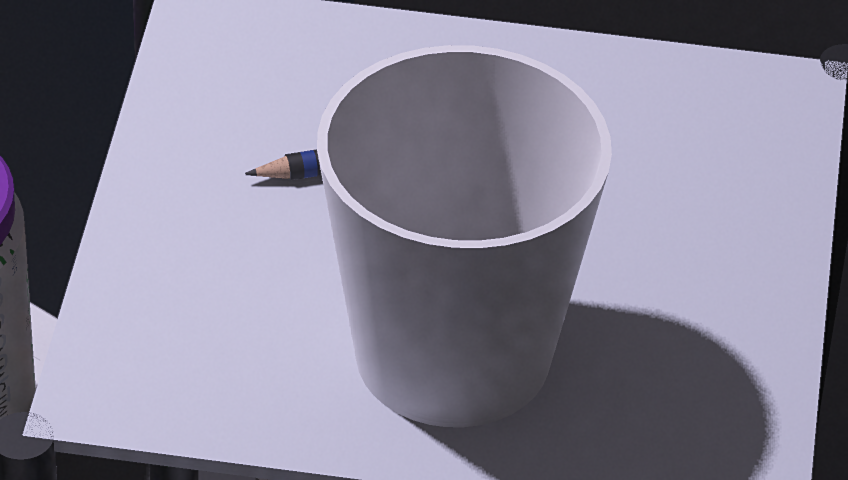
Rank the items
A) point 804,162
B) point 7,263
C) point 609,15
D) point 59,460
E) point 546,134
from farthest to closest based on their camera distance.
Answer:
point 609,15 → point 59,460 → point 7,263 → point 804,162 → point 546,134

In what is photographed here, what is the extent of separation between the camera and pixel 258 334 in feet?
3.59

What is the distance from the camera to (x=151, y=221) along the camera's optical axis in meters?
1.13

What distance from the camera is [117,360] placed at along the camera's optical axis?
1.08m

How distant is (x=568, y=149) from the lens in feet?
3.46

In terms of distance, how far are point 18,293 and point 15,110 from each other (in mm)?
1428

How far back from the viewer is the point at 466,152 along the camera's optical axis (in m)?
1.08

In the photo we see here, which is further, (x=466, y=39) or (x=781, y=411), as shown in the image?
(x=466, y=39)

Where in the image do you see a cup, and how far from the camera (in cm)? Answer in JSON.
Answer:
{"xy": [460, 180], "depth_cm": 108.3}

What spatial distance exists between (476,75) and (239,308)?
0.361 feet

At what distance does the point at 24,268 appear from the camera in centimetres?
139.0

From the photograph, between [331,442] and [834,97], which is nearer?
[331,442]

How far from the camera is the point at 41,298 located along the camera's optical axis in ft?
8.71

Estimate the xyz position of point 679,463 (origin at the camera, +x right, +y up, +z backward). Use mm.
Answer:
(77, -67, -1062)

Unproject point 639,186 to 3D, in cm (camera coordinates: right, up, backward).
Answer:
(7.0, 1.7, -114.6)

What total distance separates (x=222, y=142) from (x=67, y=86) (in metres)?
1.69

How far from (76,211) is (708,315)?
1656mm

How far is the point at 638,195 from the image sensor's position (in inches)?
45.01
